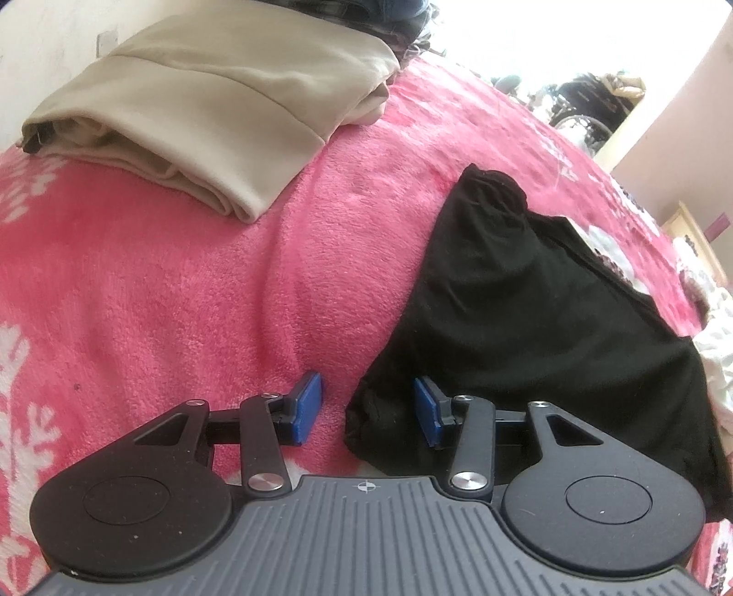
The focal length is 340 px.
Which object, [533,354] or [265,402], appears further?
[533,354]

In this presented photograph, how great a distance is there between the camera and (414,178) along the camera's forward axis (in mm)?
259

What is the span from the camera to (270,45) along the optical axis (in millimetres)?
212

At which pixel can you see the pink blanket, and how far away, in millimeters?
(182, 275), 144 millimeters

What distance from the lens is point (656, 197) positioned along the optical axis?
115.0 cm

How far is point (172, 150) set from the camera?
148 mm

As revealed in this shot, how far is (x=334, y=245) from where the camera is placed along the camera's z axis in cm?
18.7

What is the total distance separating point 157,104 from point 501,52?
8.049 feet

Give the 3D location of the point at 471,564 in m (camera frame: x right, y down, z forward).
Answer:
(0.016, 0.041, 0.041)

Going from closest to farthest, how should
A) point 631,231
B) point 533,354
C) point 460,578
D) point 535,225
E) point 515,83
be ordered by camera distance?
point 460,578, point 533,354, point 535,225, point 631,231, point 515,83

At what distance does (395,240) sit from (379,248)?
0.65 inches

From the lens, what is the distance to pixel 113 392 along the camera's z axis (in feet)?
0.354

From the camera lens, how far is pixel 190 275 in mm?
146

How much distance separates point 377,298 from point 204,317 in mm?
88

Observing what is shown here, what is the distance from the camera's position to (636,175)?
1.170m

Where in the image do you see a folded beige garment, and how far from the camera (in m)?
(220, 101), 0.172 m

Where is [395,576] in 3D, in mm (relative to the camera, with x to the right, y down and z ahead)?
(4, 41, 40)

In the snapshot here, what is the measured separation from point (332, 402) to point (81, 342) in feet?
0.386
